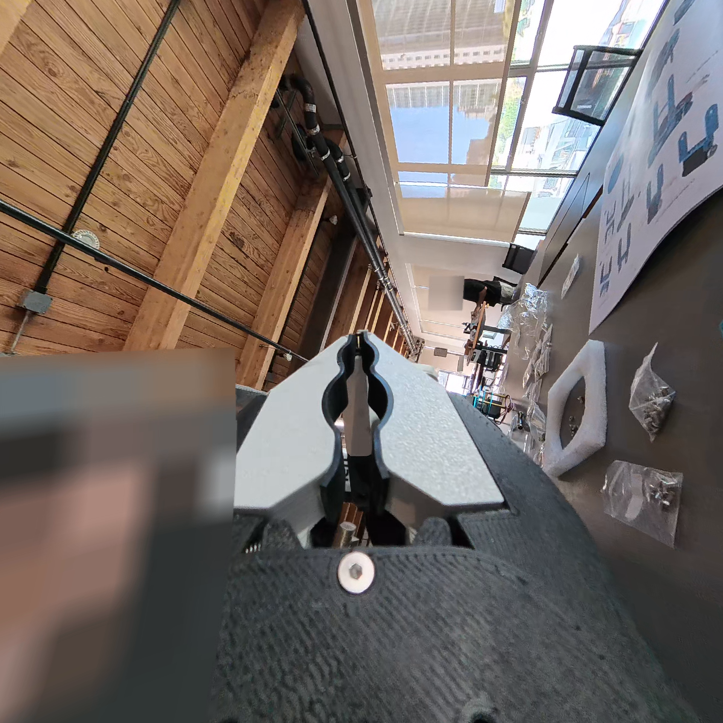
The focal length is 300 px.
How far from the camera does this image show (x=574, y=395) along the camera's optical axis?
35.6 cm

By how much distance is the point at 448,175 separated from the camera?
4.349 m

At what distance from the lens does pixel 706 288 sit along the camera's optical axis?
18.9cm

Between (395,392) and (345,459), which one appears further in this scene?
(345,459)

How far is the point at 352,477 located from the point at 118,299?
2.523 metres

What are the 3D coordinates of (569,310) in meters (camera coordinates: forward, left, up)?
(0.457, -0.313, 0.076)

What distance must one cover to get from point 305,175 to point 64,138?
2.487m

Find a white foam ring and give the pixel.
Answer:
(563,414)

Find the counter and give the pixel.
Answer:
[641, 352]

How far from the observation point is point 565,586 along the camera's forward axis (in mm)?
52

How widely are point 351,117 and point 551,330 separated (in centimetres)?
417.4

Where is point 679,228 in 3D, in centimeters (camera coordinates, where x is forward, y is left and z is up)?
(23.1, -24.2, 10.2)

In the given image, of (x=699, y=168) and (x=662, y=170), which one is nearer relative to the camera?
(x=699, y=168)

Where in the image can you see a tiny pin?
(359,337)

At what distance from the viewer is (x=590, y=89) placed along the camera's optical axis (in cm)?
204.6

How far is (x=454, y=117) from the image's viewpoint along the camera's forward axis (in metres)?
3.572

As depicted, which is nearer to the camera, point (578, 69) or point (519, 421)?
point (519, 421)

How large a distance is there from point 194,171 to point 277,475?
3.024 m

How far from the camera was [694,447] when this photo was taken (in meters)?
0.169

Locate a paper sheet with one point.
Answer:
(665, 156)

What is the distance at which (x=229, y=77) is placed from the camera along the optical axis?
2.459m
